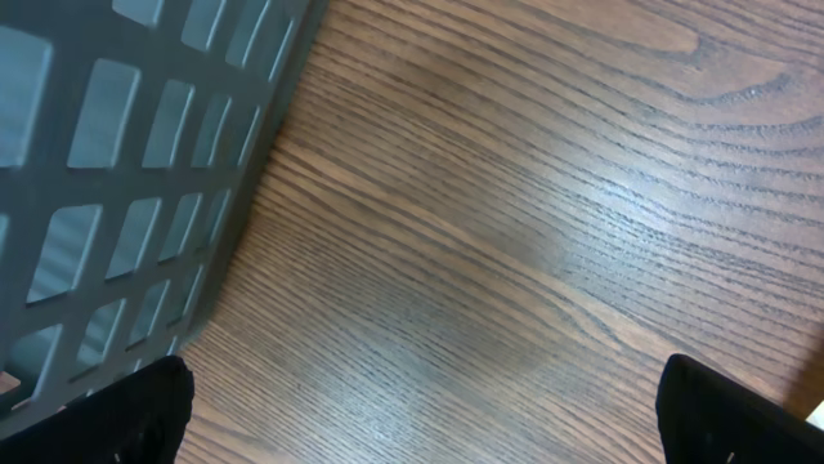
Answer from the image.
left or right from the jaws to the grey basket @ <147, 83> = left
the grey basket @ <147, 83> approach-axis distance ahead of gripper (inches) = 2.3
